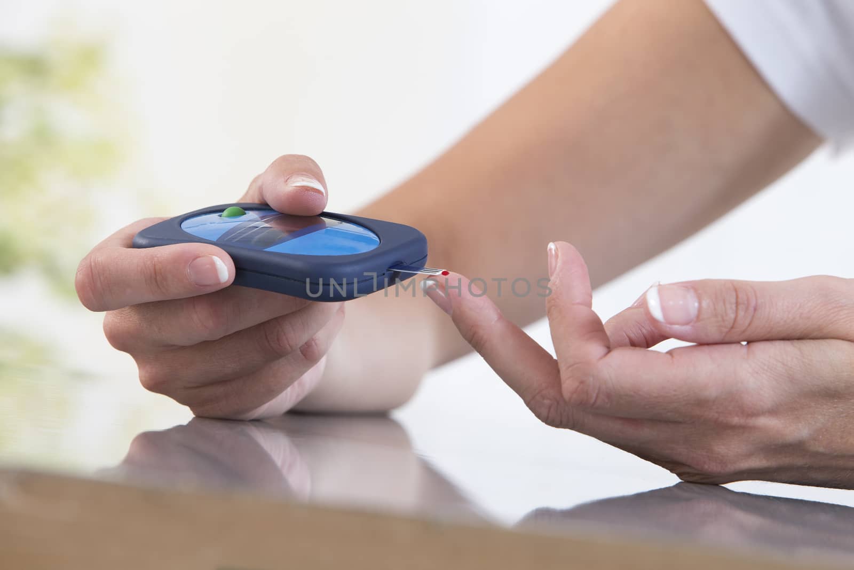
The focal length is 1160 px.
Input: How long does the blood glucose meter measure from end to end in metres? Reply in plain English.
Output: The overall length of the blood glucose meter works out to 0.088m.
